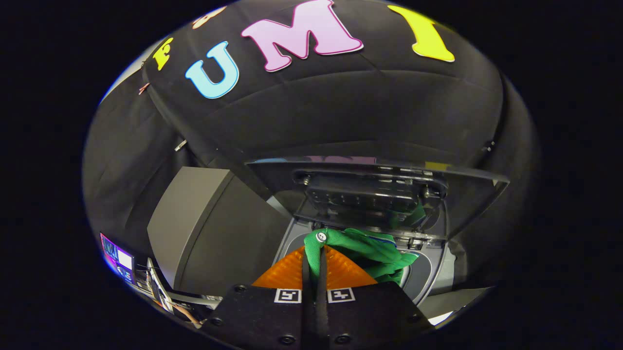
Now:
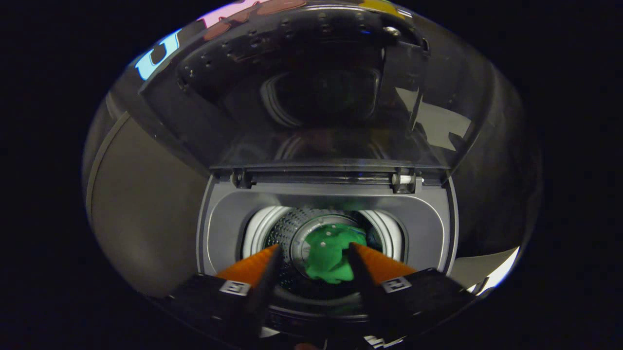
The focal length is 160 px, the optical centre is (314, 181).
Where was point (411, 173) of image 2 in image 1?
[421, 239]
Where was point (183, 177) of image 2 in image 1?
[275, 215]
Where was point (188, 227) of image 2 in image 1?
[272, 249]
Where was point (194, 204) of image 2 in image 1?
[280, 233]
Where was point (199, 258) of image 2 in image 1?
hidden
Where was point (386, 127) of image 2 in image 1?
[414, 223]
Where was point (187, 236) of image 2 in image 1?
[270, 254]
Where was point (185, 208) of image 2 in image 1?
[273, 236]
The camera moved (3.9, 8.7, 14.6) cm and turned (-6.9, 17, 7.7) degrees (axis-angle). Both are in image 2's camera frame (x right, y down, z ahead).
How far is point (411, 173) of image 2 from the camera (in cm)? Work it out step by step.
Same point in image 1: (421, 239)
Lens distortion: too large to triangulate
Depth ≈ 17.2 cm
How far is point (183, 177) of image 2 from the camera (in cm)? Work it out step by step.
Same point in image 1: (275, 215)
Lens distortion: too large to triangulate
Depth ≈ 22.4 cm
